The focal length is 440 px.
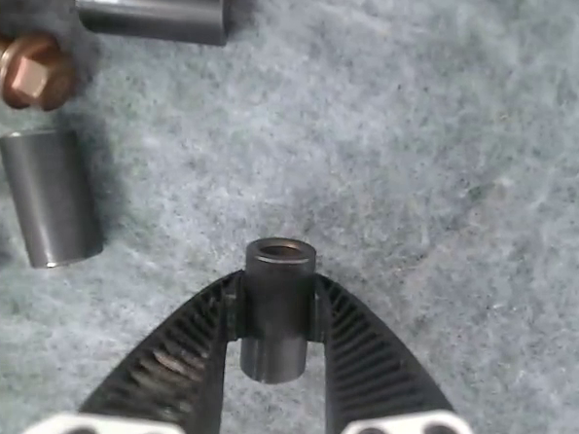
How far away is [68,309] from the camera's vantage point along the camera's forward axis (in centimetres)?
13.4

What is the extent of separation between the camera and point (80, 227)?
0.118m

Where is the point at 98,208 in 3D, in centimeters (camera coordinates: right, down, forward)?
(-5.5, -0.2, 12.9)

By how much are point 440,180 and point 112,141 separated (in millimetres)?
96

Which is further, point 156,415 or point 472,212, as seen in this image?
point 472,212

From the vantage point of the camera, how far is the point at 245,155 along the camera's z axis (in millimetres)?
128

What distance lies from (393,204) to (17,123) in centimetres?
11.0

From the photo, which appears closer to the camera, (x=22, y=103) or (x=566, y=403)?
(x=22, y=103)

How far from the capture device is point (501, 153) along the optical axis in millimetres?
130

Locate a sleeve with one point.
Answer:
(275,263)

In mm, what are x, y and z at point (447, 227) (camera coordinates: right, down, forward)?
(49, 3, 134)

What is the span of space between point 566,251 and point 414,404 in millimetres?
89

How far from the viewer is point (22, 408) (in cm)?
13.9

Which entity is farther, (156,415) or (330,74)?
(330,74)

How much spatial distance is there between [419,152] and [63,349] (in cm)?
12.3

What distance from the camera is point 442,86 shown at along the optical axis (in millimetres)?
127

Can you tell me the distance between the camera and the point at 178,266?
0.437ft

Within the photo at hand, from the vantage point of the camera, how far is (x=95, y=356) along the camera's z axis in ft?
0.449
